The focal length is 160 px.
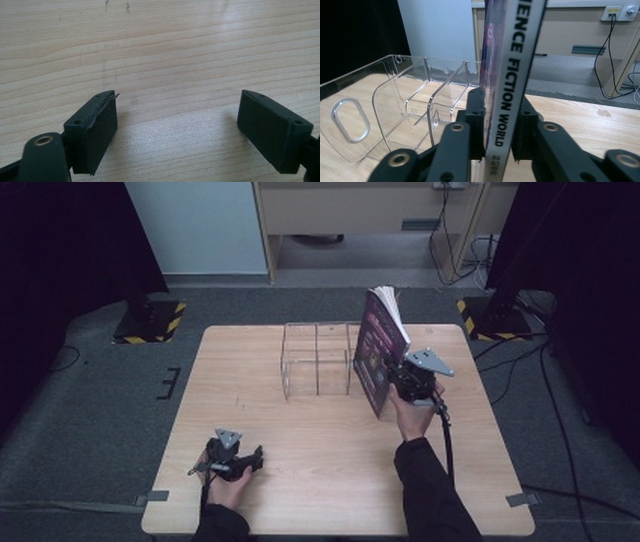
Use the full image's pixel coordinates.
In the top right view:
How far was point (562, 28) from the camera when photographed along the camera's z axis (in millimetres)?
1239

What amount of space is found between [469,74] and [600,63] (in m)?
1.722

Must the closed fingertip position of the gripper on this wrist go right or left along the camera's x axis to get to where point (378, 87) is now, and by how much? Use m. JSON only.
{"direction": "left", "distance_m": 0.136}

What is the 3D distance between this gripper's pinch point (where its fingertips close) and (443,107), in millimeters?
117

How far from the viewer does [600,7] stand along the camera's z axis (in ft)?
3.570

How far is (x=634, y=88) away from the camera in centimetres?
143.7

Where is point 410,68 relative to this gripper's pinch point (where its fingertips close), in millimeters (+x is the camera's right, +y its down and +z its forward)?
(-124, -44, 161)

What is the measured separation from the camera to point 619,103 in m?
1.343

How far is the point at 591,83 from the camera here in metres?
1.565

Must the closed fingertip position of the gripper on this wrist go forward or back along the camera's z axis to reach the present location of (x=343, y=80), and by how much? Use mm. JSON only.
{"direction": "forward", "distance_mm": 127}

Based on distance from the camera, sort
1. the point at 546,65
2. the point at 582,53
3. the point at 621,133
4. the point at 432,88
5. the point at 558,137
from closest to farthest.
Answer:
the point at 558,137 → the point at 621,133 → the point at 432,88 → the point at 582,53 → the point at 546,65

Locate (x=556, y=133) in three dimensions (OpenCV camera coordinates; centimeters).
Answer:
(3.1, 1.7, 6.7)

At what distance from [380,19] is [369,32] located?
0.490 ft

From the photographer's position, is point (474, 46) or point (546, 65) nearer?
point (474, 46)

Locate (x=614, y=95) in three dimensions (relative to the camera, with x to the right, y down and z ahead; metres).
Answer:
(1.183, 0.044, 1.426)

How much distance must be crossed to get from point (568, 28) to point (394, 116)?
53.47 inches

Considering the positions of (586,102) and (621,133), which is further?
(586,102)

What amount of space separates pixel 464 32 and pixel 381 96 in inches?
56.05

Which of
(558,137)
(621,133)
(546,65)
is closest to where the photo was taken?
(558,137)

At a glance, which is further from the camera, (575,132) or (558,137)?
(575,132)

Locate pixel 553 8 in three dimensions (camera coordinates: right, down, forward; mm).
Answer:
(538, -595, 1186)

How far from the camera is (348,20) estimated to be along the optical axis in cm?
126.3

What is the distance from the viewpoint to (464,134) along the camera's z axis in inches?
2.60

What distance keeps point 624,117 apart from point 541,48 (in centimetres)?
114.0

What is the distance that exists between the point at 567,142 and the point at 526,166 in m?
0.227

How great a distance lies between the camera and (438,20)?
60.31 inches

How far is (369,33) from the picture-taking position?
1410 mm
